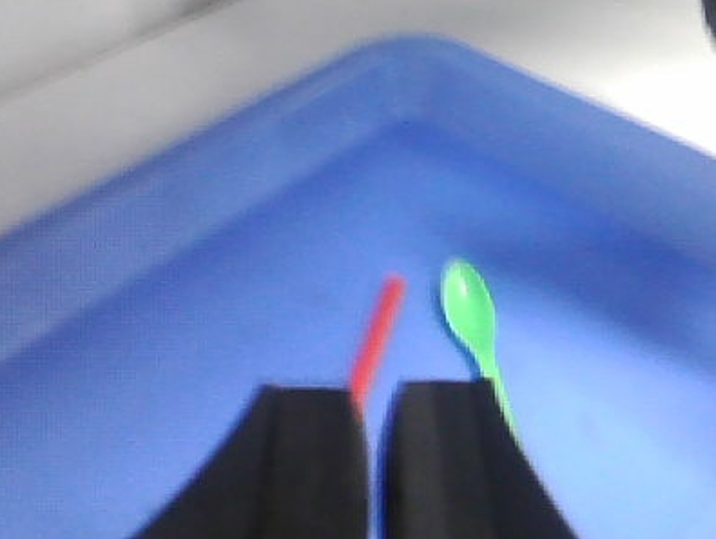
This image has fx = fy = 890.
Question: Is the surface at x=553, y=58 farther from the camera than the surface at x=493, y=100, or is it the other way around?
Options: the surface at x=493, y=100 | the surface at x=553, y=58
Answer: the surface at x=553, y=58

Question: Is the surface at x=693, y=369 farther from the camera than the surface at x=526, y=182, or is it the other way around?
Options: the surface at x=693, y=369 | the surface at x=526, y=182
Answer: the surface at x=526, y=182

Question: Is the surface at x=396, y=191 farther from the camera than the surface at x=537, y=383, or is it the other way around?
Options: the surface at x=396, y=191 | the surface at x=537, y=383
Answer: the surface at x=396, y=191

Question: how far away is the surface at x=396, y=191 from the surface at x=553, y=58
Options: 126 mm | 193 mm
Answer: 126 mm

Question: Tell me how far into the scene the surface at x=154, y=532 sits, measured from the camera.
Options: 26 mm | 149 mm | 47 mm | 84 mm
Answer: 84 mm

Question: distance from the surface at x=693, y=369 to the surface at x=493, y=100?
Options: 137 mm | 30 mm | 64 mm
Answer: 137 mm

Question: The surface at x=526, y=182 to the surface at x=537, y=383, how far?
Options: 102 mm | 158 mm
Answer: 102 mm

